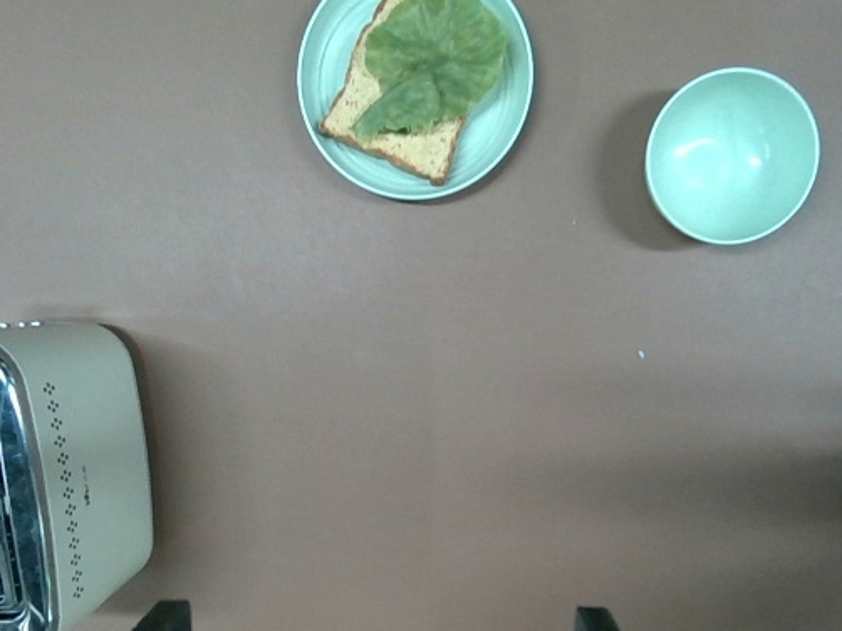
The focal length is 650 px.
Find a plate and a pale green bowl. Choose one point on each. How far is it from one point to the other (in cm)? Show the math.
Plate: at (495, 138), depth: about 55.9 cm
Pale green bowl: at (733, 141), depth: about 54.8 cm
Offset in the image plane: about 20.2 cm
Depth offset = 55.9 - 54.8 = 1.1 cm
Distance = sqrt(offset in the image plane^2 + depth offset^2) = sqrt(20.2^2 + 1.1^2) = 20.2 cm
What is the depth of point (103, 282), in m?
0.608
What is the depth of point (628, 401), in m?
0.598
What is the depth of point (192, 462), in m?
0.630
